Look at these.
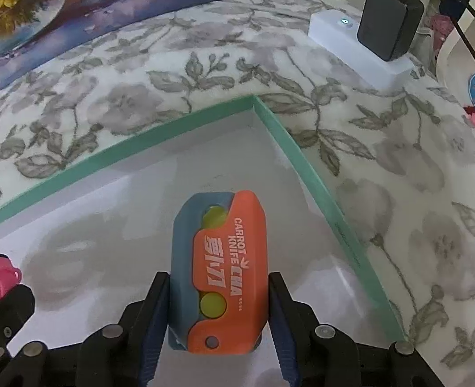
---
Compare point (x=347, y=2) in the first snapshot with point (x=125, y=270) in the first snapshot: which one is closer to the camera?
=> Point (x=125, y=270) in the first snapshot.
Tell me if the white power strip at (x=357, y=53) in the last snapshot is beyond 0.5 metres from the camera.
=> No.
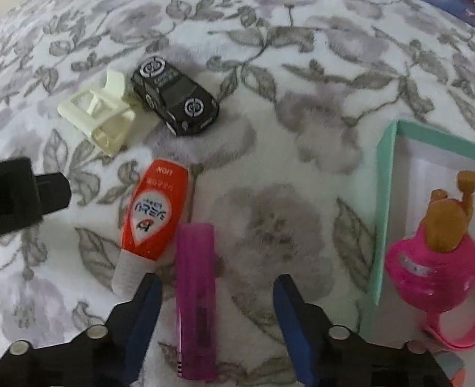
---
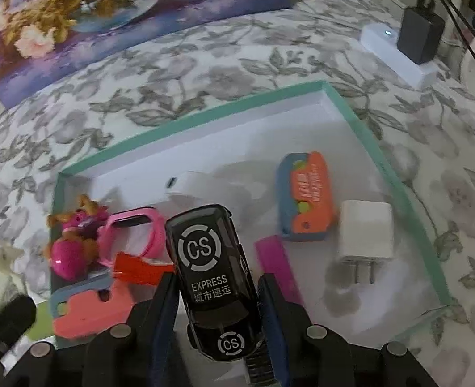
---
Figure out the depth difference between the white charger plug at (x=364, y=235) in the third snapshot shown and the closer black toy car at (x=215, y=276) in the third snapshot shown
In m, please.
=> 0.072 metres.
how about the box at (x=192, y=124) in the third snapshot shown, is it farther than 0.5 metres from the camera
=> No.
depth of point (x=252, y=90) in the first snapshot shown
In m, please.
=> 0.226 metres.
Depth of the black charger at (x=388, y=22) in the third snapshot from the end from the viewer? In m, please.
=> 0.176 metres.
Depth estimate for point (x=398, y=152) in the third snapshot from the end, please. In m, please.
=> 0.195 metres.
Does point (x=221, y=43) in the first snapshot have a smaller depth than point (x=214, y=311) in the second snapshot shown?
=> No.
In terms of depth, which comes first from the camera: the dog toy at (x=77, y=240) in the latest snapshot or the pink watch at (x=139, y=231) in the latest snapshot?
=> The dog toy.
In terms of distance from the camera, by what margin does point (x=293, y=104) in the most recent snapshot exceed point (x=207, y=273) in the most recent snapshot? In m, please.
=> 0.162 metres.
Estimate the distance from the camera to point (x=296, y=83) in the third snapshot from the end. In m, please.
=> 0.230 metres.
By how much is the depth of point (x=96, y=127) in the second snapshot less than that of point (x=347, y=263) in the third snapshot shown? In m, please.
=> 0.047 metres.
